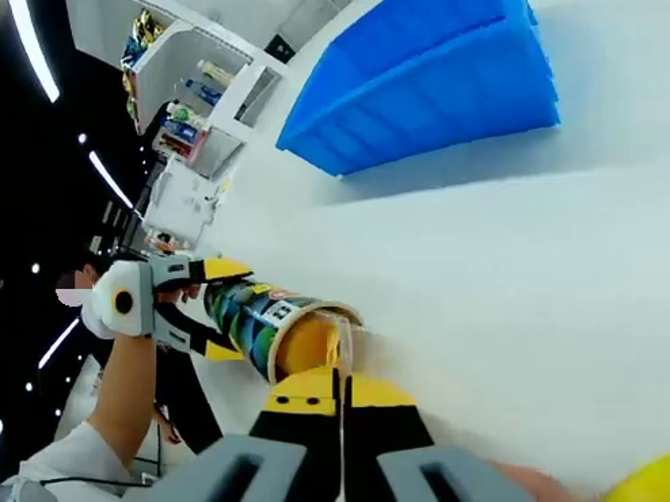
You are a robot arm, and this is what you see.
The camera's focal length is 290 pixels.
Seen from the camera, which is farther off, the surface at (145, 191) or the counter at (549, 258)?
Answer: surface at (145, 191)
How far is the surface at (175, 320) from me, looking through this camera? (Unit: cm) Leave out the unit.
Answer: 26.6
Is it more than 400 centimetres from the camera to the surface at (338, 0)?
Answer: no
What is the distance between the camera and the surface at (201, 64)? (Unit: cm) Leave out the unit.
Answer: 86.2
Check whether the distance from the camera to the surface at (300, 61) exceeds 50 centimetres.
Answer: yes
Compute the norm of the vector from the surface at (300, 61) to the counter at (549, 258). (Unit: cm) Leave out the unit.
Answer: 100.4
